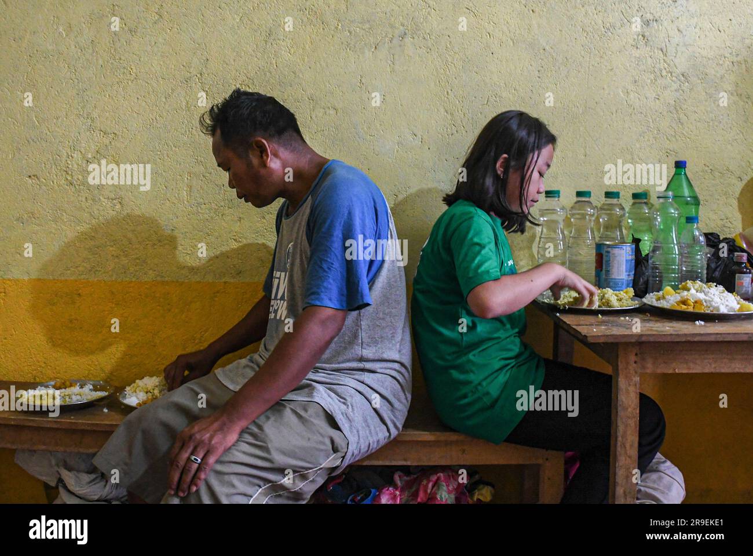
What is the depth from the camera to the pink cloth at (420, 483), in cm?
208.2
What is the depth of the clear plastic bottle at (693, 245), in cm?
224.2
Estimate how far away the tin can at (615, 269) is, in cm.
209.2
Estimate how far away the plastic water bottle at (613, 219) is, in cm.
240.2
